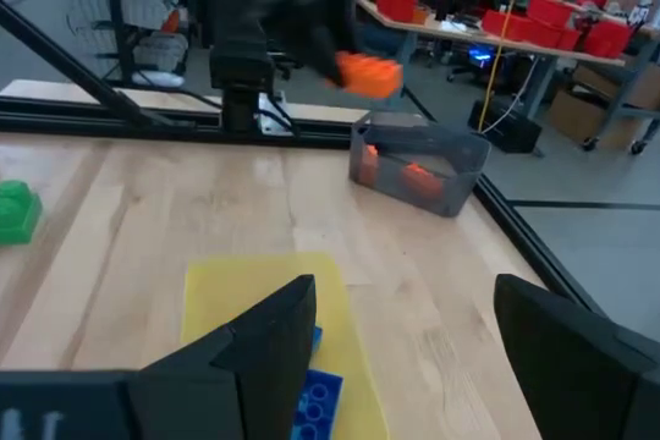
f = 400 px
does the gripper's pointing line pass within 4.4 centimetres of the orange block at [370, 73]
(Y/N) N
My fingers vs the green block at [12, 209]: how far apart, left to right? Give it in cm. Digits only. Positive means right. -34.6
Moving forward 10 centimetres along where it's aimed, does the hand stay short of the green block at [12, 209]? (Y/N) Y
